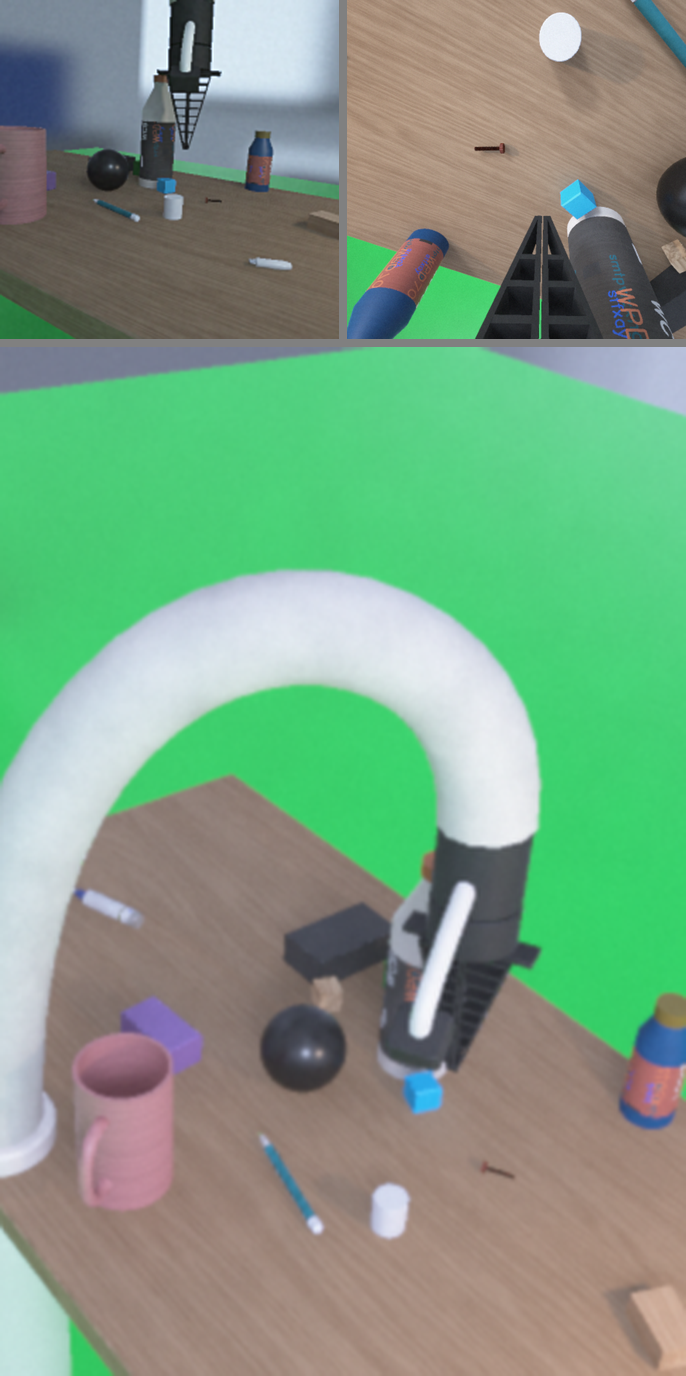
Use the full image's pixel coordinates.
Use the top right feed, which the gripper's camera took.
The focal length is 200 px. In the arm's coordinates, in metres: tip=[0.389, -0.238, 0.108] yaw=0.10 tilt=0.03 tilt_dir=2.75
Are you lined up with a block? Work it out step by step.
Block: pixel (577, 200)
Where the gripper would land: (546, 160)
Gap right in the image ≈ 0.031 m
Gap up in the image ≈ -0.026 m
Image right, in the arm's axes = (cos(yaw), sin(yaw)) = (cos(0.10), sin(0.10)) = (0.995, 0.100)
Image up, in the arm's axes = (-sin(yaw), cos(yaw)) = (-0.100, 0.995)
Move = gap right × image right + gap up × image up = 0.031 × (0.995, 0.100) + (-0.026) × (-0.100, 0.995) = (0.033, -0.023) m
Goal = tip + move = (0.389, -0.238) + (0.033, -0.023) = (0.422, -0.261) m
Distance to move = √(0.033² + (-0.023)²) = 0.040 m
Lined up (within 0.02 m)? 0.040 ≥ 0.02, so no
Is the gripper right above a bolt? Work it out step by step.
Bolt: pixel (492, 148)
Where the gripper would land: (546, 160)
Gap right in the image ≈ -0.049 m
Gap up in the image ≈ 0.014 m
Image right, in the arm's axes = (cos(yaw), sin(yaw)) = (cos(0.10), sin(0.10)) = (0.995, 0.100)
Image up, in the arm's axes = (-sin(yaw), cos(yaw)) = (-0.100, 0.995)
Move = gap right × image right + gap up × image up = -0.049 × (0.995, 0.100) + 0.014 × (-0.100, 0.995) = (-0.050, 0.009) m
Goal = tip + move = (0.389, -0.238) + (-0.050, 0.009) = (0.339, -0.229) m
Distance to move = √((-0.050)² + 0.009²) = 0.051 m
Lined up (within 0.02 m)? 0.051 ≥ 0.02, so no
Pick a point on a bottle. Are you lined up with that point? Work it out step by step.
Bottle: pixel (398, 288)
Where the gripper would land: (546, 160)
Gap right in the image ≈ -0.130 m
Gap up in the image ≈ -0.100 m
Image right, in the arm's axes = (cos(yaw), sin(yaw)) = (cos(0.10), sin(0.10)) = (0.995, 0.100)
Image up, in the arm's axes = (-sin(yaw), cos(yaw)) = (-0.100, 0.995)
Move = gap right × image right + gap up × image up = -0.130 × (0.995, 0.100) + (-0.100) × (-0.100, 0.995) = (-0.119, -0.113) m
Goal = tip + move = (0.389, -0.238) + (-0.119, -0.113) = (0.270, -0.351) m
Distance to move = √((-0.119)² + (-0.113)²) = 0.164 m
Lined up (within 0.02 m)? 0.164 ≥ 0.02, so no
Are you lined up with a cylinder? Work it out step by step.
Cylinder: pixel (560, 37)
Where the gripper would land: (546, 160)
Gap right in the image ≈ 0.007 m
Gap up in the image ≈ 0.102 m
Image right, in the arm's axes = (cos(yaw), sin(yaw)) = (cos(0.10), sin(0.10)) = (0.995, 0.100)
Image up, in the arm's axes = (-sin(yaw), cos(yaw)) = (-0.100, 0.995)
Move = gap right × image right + gap up × image up = 0.007 × (0.995, 0.100) + 0.102 × (-0.100, 0.995) = (-0.003, 0.102) m
Goal = tip + move = (0.389, -0.238) + (-0.003, 0.102) = (0.386, -0.136) m
Distance to move = √((-0.003)² + 0.102²) = 0.102 m
Lined up (within 0.02 m)? 0.102 ≥ 0.02, so no
